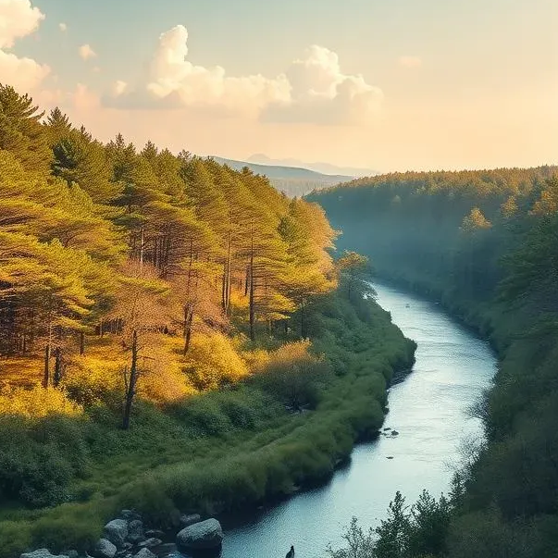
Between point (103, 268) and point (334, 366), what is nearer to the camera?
point (103, 268)

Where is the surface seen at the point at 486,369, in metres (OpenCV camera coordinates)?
(18.89, 8.22, 62.27)

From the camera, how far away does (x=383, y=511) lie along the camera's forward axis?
35778 mm

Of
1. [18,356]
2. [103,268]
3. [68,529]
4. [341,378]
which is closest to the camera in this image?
[68,529]

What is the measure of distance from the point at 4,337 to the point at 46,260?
1166cm

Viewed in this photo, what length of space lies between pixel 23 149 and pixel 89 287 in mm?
8306

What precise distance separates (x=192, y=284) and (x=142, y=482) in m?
17.4

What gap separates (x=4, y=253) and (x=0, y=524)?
12.3m

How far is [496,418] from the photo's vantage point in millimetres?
34901

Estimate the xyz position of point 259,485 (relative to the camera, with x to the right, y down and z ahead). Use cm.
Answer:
(-96, 1085, 3771)

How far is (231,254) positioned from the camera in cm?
5951

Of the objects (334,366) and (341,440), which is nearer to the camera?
(341,440)

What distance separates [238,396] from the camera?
159 feet

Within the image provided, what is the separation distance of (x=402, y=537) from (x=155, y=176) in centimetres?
3317

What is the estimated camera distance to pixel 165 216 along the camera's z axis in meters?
49.2

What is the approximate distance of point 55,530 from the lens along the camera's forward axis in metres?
31.3

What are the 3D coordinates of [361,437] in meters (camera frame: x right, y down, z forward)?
(5.60, 10.57, 47.05)

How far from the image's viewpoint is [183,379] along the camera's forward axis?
1864 inches

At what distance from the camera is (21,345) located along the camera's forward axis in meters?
49.1

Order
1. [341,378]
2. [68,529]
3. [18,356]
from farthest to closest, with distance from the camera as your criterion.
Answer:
[341,378], [18,356], [68,529]

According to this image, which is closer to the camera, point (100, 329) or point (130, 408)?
point (130, 408)

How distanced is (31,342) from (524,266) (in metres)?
34.0

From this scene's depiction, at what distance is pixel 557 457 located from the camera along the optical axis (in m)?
25.4
